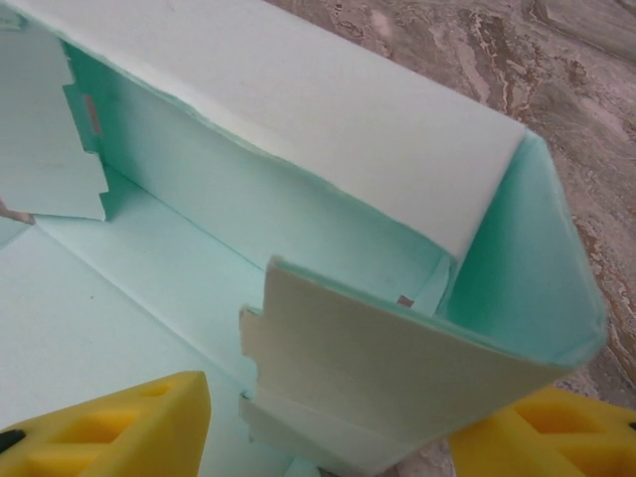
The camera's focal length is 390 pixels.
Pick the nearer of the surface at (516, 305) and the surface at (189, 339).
the surface at (516, 305)

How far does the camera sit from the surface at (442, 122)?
72 millimetres

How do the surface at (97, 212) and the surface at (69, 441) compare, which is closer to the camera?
the surface at (69, 441)

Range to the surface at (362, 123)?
69 millimetres

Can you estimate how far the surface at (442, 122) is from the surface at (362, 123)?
16 millimetres

